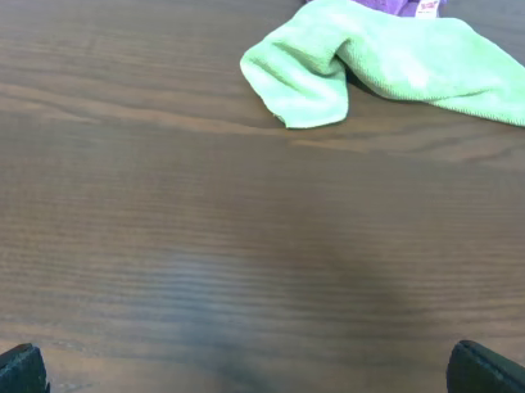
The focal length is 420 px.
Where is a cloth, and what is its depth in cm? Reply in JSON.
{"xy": [421, 59], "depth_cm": 35.6}
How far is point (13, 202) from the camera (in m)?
0.247
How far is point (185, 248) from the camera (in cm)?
24.4
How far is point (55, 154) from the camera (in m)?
0.274
